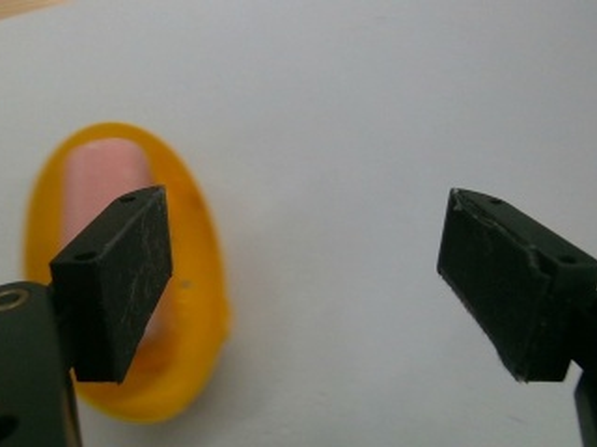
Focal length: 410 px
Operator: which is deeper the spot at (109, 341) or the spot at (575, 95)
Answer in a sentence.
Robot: From the camera's viewpoint, the farther of the spot at (109, 341) and the spot at (575, 95) is the spot at (575, 95).
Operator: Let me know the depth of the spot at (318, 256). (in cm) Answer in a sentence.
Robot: Seen from the camera, the spot at (318, 256) lies at a depth of 22.0 centimeters.
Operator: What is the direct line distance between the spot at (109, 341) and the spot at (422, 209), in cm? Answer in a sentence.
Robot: The spot at (109, 341) and the spot at (422, 209) are 20.3 centimeters apart.
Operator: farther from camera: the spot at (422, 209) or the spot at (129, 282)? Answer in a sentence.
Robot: Comparing the spot at (422, 209) with the spot at (129, 282), the object at greater depth is the spot at (422, 209).
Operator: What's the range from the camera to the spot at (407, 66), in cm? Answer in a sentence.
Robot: The spot at (407, 66) appears at a camera distance of 30.4 centimeters.
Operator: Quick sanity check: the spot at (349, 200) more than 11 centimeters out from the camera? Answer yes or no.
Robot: Yes.
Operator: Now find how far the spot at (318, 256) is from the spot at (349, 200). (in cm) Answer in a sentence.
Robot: Going straight from the spot at (349, 200) to the spot at (318, 256) covers 4.2 centimeters.
